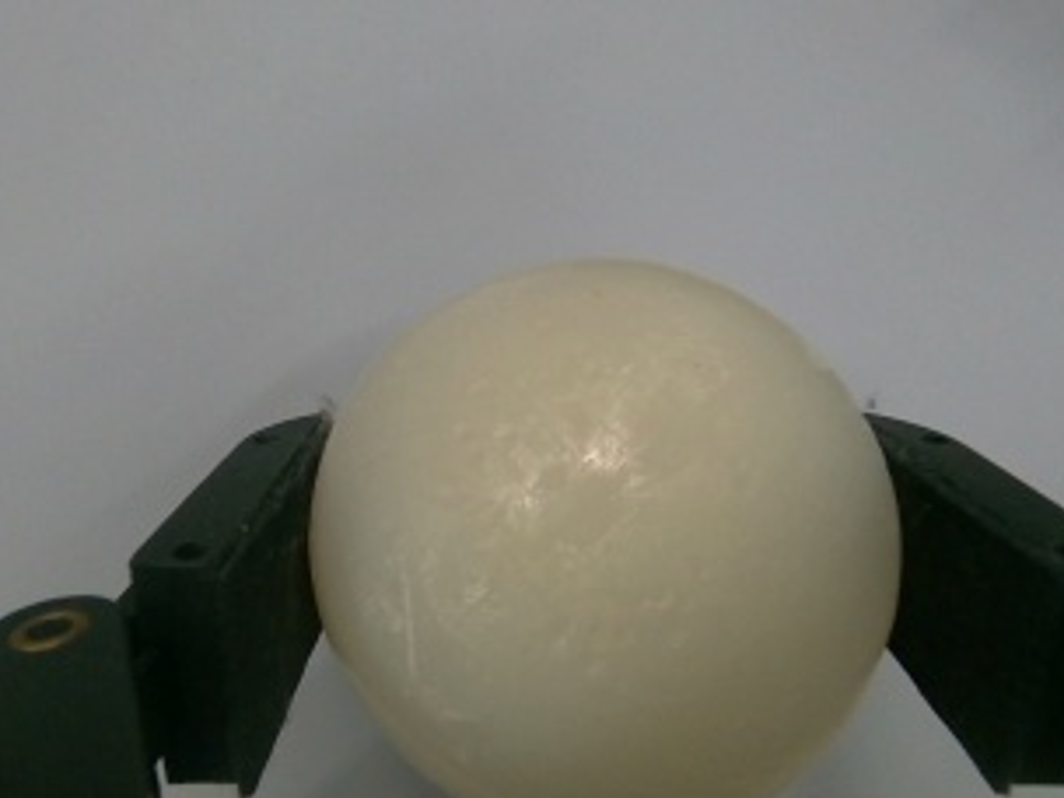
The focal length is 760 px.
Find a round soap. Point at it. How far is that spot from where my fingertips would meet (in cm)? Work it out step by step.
Where the fingertips would meet: at (572, 470), depth ~ 11.4 cm
Round soap: at (607, 523), depth ~ 7.2 cm
Forward = object depth - fingertip depth = 7.2 - 11.4 = -4.2 cm
Right of the fingertips ~ 0.0 cm
Down from the fingertips ~ 0.2 cm
Total distance = sqrt(forward**2 + right**2 + down**2) = sqrt((-4.2)**2 + 0.0**2 + 0.2**2) = 4.2 cm
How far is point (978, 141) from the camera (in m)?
0.17
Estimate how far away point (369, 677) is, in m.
0.07
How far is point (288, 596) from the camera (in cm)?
8.1
